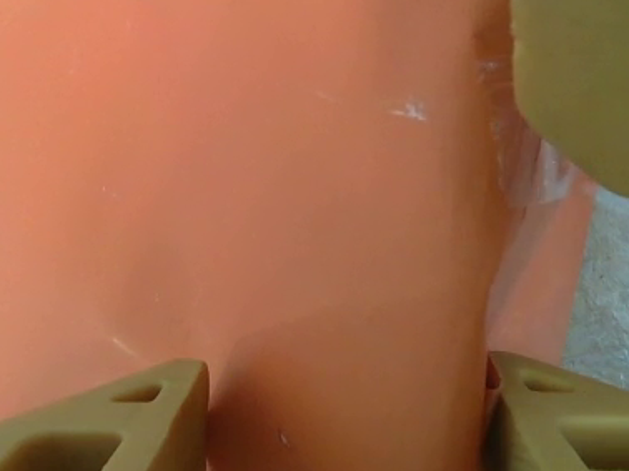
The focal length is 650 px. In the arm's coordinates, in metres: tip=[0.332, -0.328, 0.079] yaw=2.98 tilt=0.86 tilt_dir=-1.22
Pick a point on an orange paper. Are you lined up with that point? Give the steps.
Orange paper: at (152, 64)
Where the gripper would land if lowered straight down: (338, 383)
Offset right in the image ~ -0.027 m
Offset up in the image ~ 0.050 m
Image right, in the arm's axes = (cos(yaw), sin(yaw)) = (cos(2.98), sin(2.98)) = (-0.987, 0.161)
Image up, in the arm's axes = (-sin(yaw), cos(yaw)) = (-0.161, -0.987)
Move = offset right * image right + offset up * image up = -0.027 * (-0.987, 0.161) + 0.050 * (-0.161, -0.987) = (0.019, -0.054) m
Target = tip + move = (0.332, -0.328) + (0.019, -0.054) = (0.351, -0.382) m
Length of the move = sqrt(0.019**2 + (-0.054)**2) = 0.057 m
Lined up (within 0.02 m)? 0.057 >= 0.02, so no
